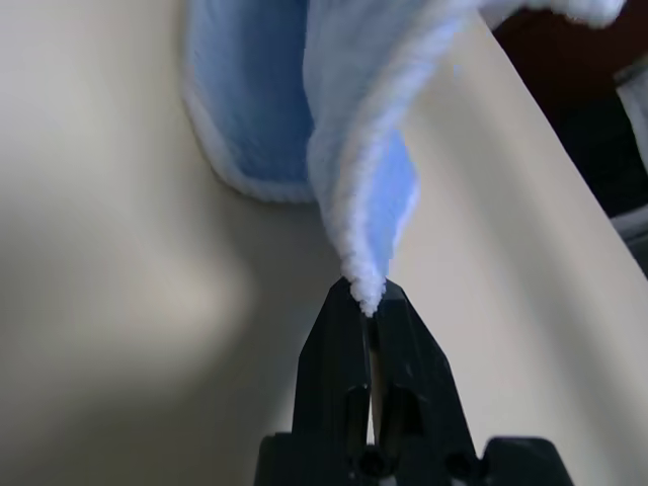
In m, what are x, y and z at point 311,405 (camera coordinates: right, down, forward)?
(-0.003, 0.030, 0.075)

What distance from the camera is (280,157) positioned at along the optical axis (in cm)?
16.7

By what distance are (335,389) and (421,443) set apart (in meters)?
0.02

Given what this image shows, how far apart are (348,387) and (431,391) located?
0.02m

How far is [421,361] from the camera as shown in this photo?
0.09 meters

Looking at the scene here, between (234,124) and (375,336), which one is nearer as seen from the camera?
(375,336)

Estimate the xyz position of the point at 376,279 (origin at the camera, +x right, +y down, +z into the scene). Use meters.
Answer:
(0.013, 0.009, 0.103)

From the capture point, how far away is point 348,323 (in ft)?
0.31

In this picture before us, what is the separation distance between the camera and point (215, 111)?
0.17 meters

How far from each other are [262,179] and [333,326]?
9.4 cm

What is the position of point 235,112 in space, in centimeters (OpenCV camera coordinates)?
(-3.7, -5.5, 16.4)

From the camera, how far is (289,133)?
0.534 ft

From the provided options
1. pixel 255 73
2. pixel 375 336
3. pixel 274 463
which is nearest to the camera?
pixel 274 463

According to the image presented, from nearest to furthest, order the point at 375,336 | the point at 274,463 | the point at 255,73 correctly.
1. the point at 274,463
2. the point at 375,336
3. the point at 255,73

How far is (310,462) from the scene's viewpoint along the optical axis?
0.191 feet

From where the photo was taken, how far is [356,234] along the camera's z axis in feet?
0.33

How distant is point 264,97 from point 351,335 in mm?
111

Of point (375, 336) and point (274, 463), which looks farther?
point (375, 336)

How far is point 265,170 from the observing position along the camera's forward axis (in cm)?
17.3

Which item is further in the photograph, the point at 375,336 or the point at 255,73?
the point at 255,73

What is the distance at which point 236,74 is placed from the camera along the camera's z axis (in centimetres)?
16.1

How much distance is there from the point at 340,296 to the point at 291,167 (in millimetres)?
82

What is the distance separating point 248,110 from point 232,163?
2.2 centimetres
